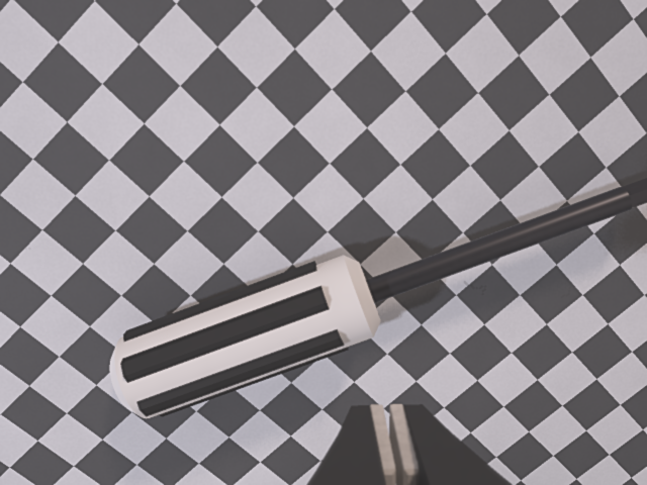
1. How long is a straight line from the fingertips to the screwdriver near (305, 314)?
approx. 0.047 m
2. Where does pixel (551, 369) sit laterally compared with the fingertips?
0.057 m right
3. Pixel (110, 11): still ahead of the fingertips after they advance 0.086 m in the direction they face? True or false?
false
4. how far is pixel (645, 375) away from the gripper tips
approx. 0.117 m
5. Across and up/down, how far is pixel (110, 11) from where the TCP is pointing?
0.056 m left, then 0.065 m up
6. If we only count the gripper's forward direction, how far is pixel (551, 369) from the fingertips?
approx. 0.071 m
